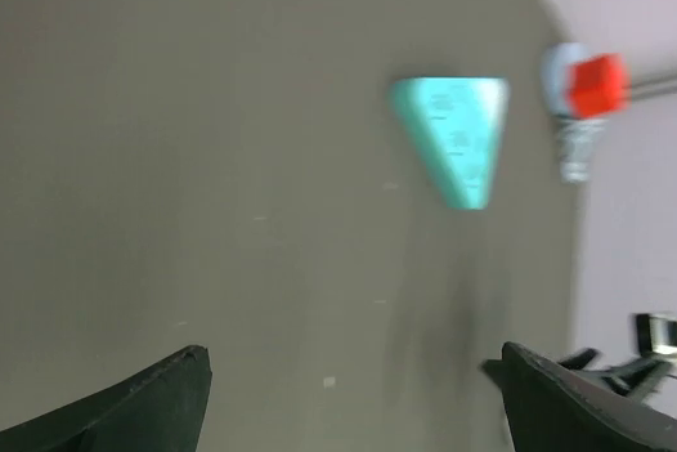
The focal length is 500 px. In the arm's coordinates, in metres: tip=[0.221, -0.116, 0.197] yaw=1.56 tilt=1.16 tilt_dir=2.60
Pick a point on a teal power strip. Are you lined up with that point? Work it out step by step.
Teal power strip: at (451, 115)
Where the gripper would land if lowered vertically: (95, 336)
Gap right in the picture: about 0.303 m
Gap up in the picture: about 0.199 m
Picture right, in the arm's axes = (cos(yaw), sin(yaw)) = (cos(1.56), sin(1.56)) = (0.011, 1.000)
Picture up, in the arm's axes = (-sin(yaw), cos(yaw)) = (-1.000, 0.011)
Move = gap right * picture right + gap up * picture up = 0.303 * (0.011, 1.000) + 0.199 * (-1.000, 0.011) = (-0.196, 0.305) m
Target = tip + move = (0.221, -0.116) + (-0.196, 0.305) = (0.025, 0.189) m
Length of the move = sqrt((-0.196)^2 + 0.305^2) = 0.363 m
Lined up (within 0.02 m)? 0.363 >= 0.02, so no
